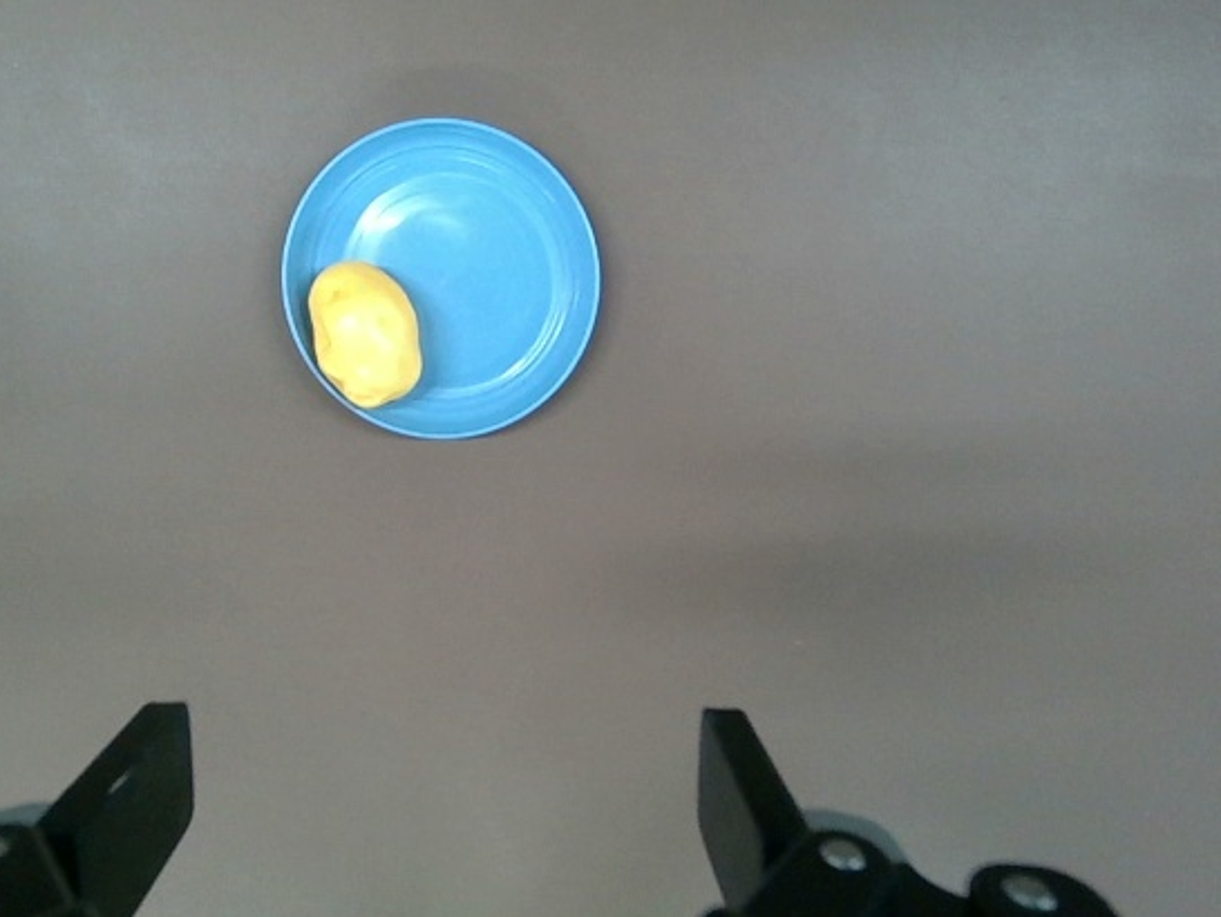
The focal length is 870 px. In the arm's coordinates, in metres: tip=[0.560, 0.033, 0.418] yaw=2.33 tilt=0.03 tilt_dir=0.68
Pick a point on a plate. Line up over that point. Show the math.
Plate: at (443, 202)
Going straight down, the gripper lands at: (489, 413)
Offset right in the image ≈ -0.028 m
Offset up in the image ≈ 0.135 m
Image right, in the arm's axes = (cos(yaw), sin(yaw)) = (cos(2.33), sin(2.33)) = (-0.688, 0.725)
Image up, in the arm's axes = (-sin(yaw), cos(yaw)) = (-0.725, -0.688)
Move = offset right × image right + offset up × image up = -0.028 × (-0.688, 0.725) + 0.135 × (-0.725, -0.688) = (-0.079, -0.113) m
Target = tip + move = (0.560, 0.033) + (-0.079, -0.113) = (0.481, -0.080) m
Length of the move = √((-0.079)² + (-0.113)²) = 0.138 m
Lined up to begin with (within 0.02 m)? 0.138 ≥ 0.02, so no
